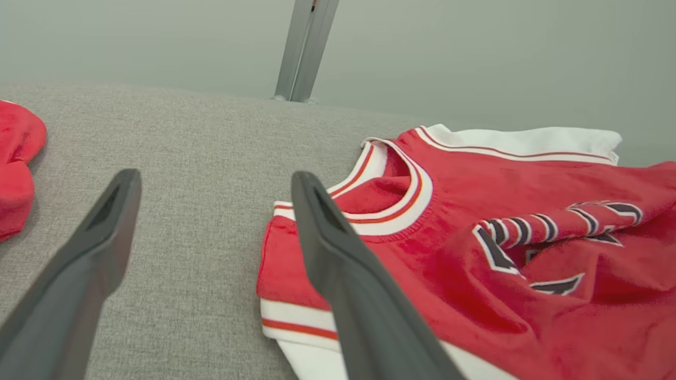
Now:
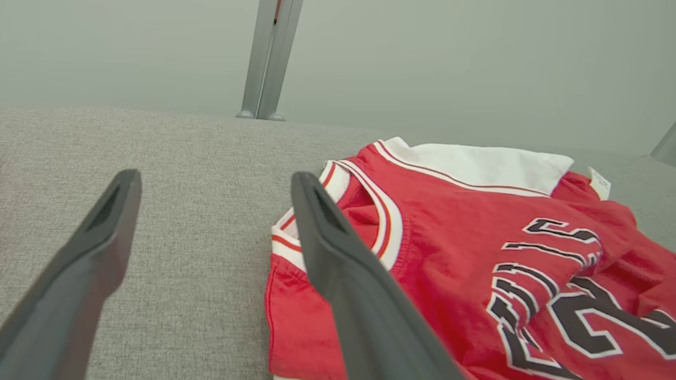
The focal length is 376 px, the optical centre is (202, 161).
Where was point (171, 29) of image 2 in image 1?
[208, 10]
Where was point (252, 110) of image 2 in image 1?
[287, 92]
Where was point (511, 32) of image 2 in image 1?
[563, 21]
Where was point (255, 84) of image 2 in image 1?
[291, 68]
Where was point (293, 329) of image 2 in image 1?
hidden
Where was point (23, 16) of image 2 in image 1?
out of view
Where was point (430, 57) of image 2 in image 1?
[475, 44]
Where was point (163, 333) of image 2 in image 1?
[213, 301]
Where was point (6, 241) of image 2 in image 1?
[59, 207]
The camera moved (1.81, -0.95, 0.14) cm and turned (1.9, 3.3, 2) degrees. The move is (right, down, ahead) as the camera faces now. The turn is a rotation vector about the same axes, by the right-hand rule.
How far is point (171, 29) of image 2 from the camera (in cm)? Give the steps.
Match in image 1: (208, 10)
Lens distortion: small
With the camera's turn undone = (208, 10) rotated by (-1.9, -3.3, -2) degrees = (181, 24)
Shift in x = 181 − 171 = 10 px
Pixels from centre = 181 − 202 = -21 px
Depth = (focal length × move right − pixels from centre × move ahead) ÷ shift = (376 × 1.81 − (-21) × 0.14) ÷ 10 = (680.56 − (-2.94)) ÷ 10 = 683.5 ÷ 10 = 68.3 cm
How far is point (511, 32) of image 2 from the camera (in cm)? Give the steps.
Match in image 1: (563, 21)
Lens distortion: too large to triangulate
Estimated depth ≈ 68.6 cm
